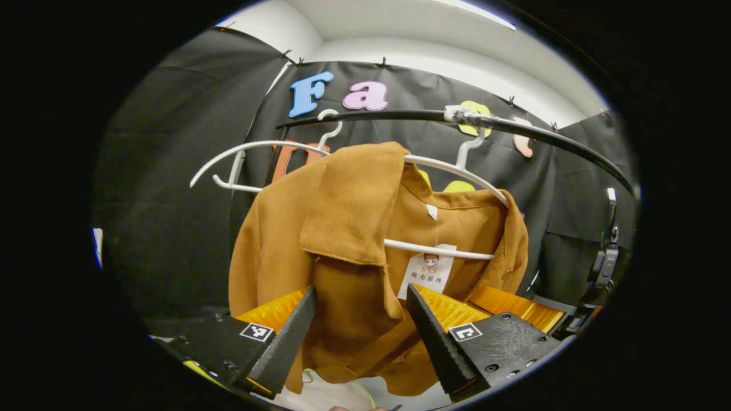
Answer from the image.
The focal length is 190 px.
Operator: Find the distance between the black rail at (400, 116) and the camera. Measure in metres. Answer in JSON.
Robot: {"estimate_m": 0.195}
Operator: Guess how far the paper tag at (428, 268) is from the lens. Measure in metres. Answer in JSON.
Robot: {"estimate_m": 0.181}
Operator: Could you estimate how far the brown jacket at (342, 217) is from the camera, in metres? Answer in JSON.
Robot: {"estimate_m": 0.120}
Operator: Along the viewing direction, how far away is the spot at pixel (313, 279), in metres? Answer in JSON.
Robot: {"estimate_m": 0.141}
